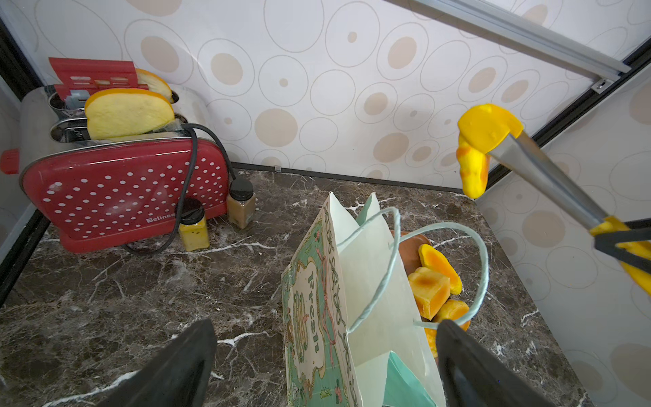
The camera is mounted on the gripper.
Q: Looking at the image, how far left or right of the fingertips is the red dotted toaster in mm?
A: Left 303 millimetres
Q: How far away along the pointing direction is the red dotted toaster from the gripper fingertips in mm?
A: Around 228 millimetres
